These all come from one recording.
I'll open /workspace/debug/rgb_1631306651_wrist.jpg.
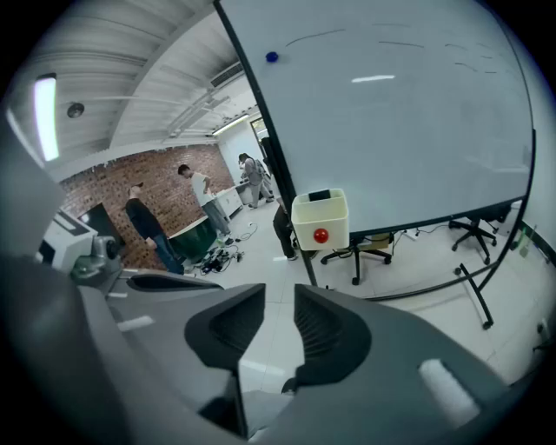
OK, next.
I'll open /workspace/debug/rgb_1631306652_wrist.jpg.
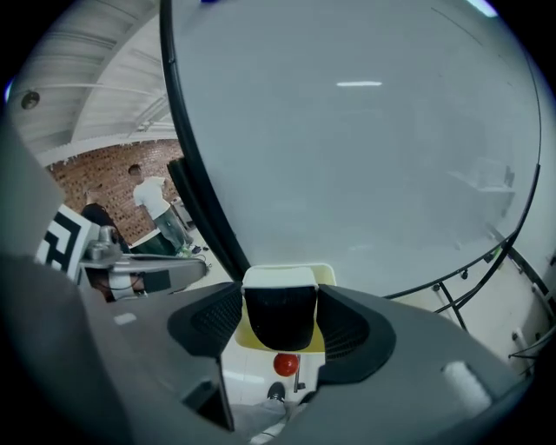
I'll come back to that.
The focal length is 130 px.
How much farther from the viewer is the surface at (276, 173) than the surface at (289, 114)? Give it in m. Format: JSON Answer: {"value_m": 0.027}
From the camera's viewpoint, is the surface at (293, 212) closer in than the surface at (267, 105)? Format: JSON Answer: {"value": false}
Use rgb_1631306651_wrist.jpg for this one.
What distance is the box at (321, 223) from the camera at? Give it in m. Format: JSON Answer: {"value_m": 0.252}
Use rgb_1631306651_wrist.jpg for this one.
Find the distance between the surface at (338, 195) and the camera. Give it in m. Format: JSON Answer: {"value_m": 0.301}
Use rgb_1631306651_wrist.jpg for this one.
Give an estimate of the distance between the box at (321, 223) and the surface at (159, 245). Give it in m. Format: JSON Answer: {"value_m": 2.232}
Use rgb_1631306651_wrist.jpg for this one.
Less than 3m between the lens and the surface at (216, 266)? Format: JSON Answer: {"value": true}
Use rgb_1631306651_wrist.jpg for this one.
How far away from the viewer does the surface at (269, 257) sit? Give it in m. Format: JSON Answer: {"value_m": 1.681}
